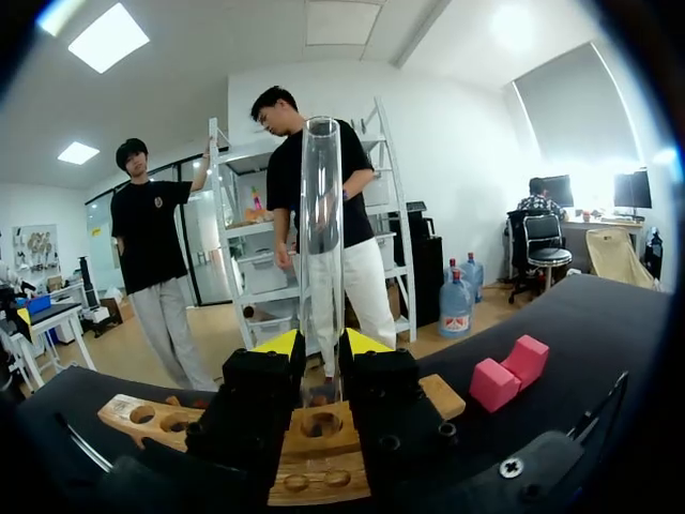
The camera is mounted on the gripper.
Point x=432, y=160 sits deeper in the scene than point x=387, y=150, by 1.6 ft.
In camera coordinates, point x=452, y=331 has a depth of 4.5 ft.
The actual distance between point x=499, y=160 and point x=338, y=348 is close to 9.1 ft.
